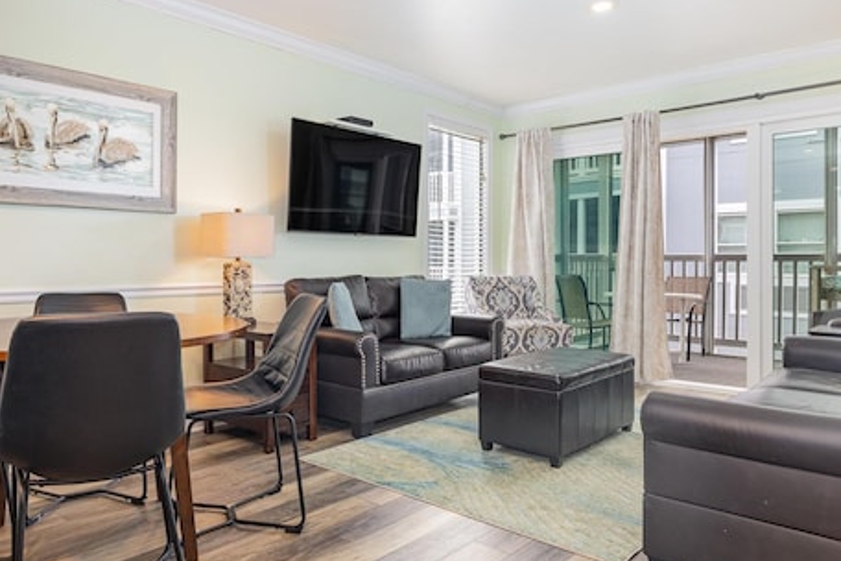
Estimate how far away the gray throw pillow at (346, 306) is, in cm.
393.2
